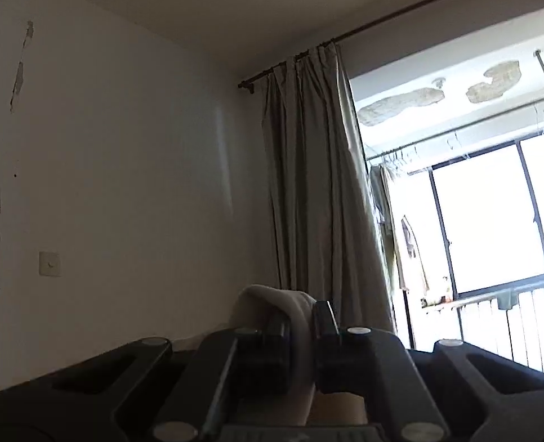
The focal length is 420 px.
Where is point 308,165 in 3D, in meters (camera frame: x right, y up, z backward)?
(0.183, 0.284, -2.117)

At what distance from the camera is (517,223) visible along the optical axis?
277.4 centimetres

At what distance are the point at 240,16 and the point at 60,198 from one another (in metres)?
1.36

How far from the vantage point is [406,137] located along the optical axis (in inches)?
121.01

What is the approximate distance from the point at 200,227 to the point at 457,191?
215.7cm

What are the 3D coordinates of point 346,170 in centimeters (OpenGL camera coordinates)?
(36.1, 24.8, -201.0)

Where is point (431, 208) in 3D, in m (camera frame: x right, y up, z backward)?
(1.272, 0.107, -3.193)

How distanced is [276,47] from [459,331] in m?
2.43

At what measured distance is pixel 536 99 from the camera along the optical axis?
8.041 ft

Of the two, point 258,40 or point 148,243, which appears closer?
point 148,243

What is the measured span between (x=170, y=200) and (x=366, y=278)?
0.97 metres

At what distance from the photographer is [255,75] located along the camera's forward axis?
2.52m

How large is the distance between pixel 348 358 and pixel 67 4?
2153mm

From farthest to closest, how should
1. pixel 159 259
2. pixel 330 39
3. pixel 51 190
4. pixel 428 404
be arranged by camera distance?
pixel 330 39, pixel 159 259, pixel 51 190, pixel 428 404

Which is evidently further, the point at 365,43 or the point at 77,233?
the point at 365,43

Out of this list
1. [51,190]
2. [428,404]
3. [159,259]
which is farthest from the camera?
[159,259]

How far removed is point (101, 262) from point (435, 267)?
2506 millimetres

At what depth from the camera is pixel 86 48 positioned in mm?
1703

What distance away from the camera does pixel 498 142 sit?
2.93 metres

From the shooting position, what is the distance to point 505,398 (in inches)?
2.36

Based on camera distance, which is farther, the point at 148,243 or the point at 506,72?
the point at 506,72

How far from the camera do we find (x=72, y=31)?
1657 millimetres

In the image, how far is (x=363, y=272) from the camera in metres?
1.90
